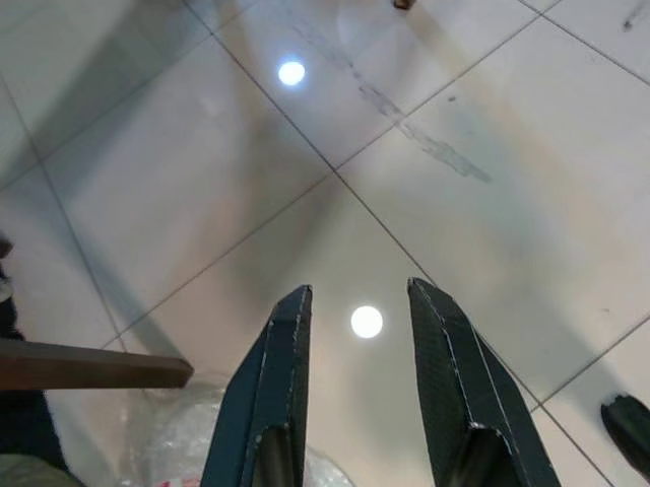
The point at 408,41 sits 90.6 cm from the camera.
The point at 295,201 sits 84.0 cm from the camera.
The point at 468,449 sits 7.0 cm from the camera.
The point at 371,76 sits 89.7 cm from the camera.
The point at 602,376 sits 60.4 cm from the camera.
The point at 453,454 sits 7.4 cm from the camera.
